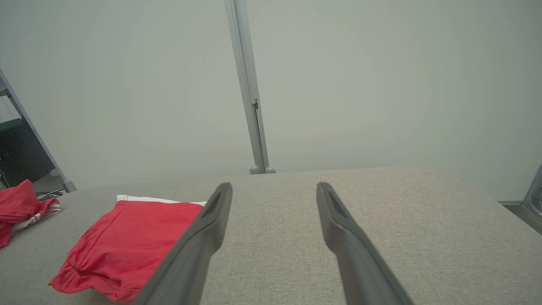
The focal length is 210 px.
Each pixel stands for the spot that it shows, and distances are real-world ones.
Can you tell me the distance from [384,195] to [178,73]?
2.381 ft

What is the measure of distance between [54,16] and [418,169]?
1.208 m

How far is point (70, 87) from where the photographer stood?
0.779m

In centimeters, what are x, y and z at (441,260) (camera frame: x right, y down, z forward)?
(21.0, 11.3, 25.1)

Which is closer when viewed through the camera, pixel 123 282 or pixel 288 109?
pixel 123 282

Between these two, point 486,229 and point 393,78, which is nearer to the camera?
point 486,229

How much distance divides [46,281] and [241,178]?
0.373 m

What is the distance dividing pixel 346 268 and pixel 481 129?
88.0 cm

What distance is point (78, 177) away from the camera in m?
0.996

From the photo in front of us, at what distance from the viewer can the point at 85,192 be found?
1.870ft

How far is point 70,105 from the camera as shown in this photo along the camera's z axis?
0.814 metres

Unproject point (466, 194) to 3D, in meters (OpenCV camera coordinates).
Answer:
(0.350, 0.045, 0.364)

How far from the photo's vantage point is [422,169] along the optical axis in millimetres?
466

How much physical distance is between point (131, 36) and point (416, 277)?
3.119ft

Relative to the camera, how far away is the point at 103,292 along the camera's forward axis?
0.730 feet

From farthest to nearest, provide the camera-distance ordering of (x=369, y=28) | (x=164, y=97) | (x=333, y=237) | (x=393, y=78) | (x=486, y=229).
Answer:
1. (x=164, y=97)
2. (x=393, y=78)
3. (x=369, y=28)
4. (x=486, y=229)
5. (x=333, y=237)

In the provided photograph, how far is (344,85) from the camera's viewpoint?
648 millimetres

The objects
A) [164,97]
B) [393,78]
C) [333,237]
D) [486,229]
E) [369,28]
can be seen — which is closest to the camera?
[333,237]

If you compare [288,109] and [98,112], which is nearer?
[288,109]

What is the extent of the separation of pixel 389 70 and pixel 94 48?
976 mm

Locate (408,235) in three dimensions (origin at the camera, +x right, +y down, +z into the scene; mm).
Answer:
(194, 94, 291)

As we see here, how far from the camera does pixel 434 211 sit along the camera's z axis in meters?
0.330

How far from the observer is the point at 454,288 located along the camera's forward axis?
21.9cm
